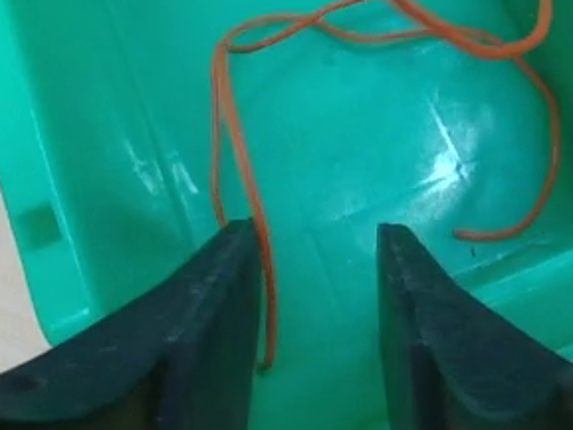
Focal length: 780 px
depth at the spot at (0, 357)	20.4 centimeters
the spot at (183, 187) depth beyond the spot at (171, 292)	9.2 centimeters
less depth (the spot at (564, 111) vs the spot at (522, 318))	the spot at (522, 318)
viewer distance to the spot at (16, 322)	20.5 centimeters
